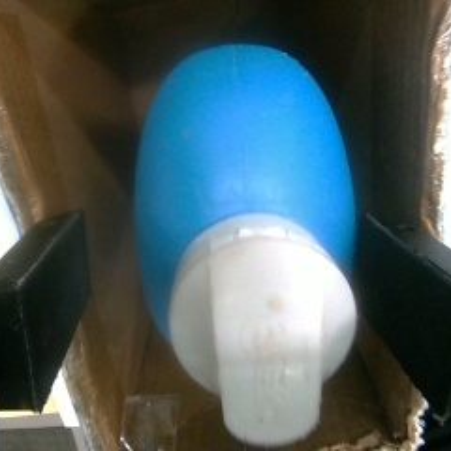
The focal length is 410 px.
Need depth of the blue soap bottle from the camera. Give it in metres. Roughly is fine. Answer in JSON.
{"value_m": 0.08}

